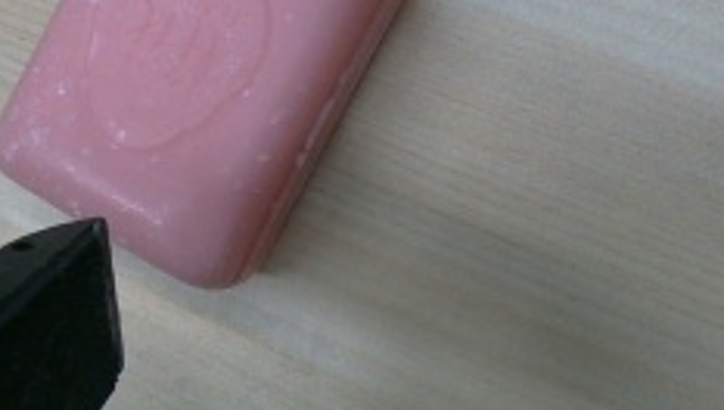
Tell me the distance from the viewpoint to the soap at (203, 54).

12.1cm

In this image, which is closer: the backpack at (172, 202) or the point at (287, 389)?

Not in view

